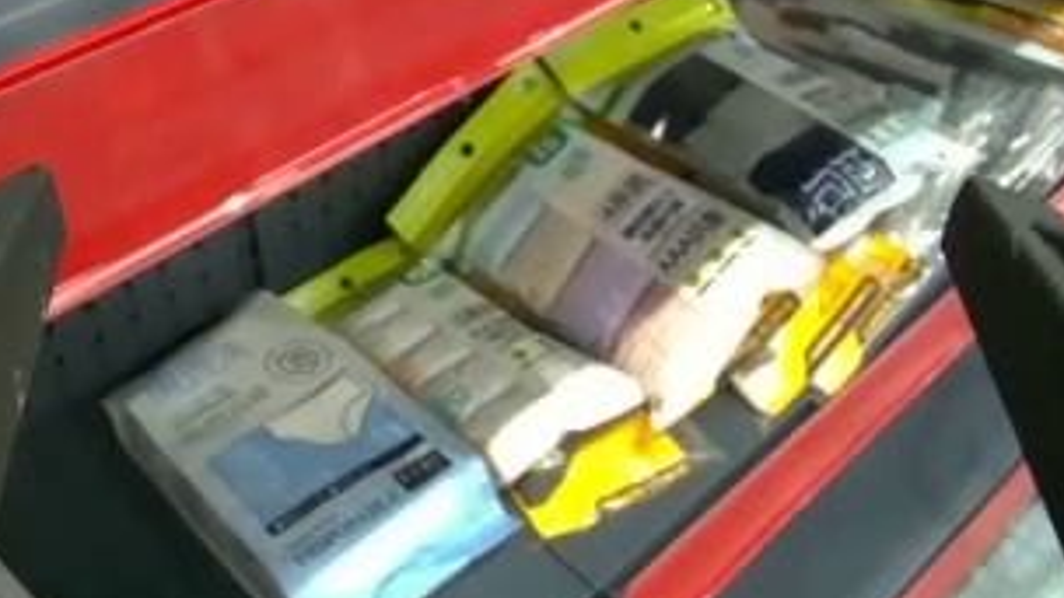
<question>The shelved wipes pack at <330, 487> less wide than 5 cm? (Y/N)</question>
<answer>N</answer>
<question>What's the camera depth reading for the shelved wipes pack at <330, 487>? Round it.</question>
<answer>around 57 cm</answer>
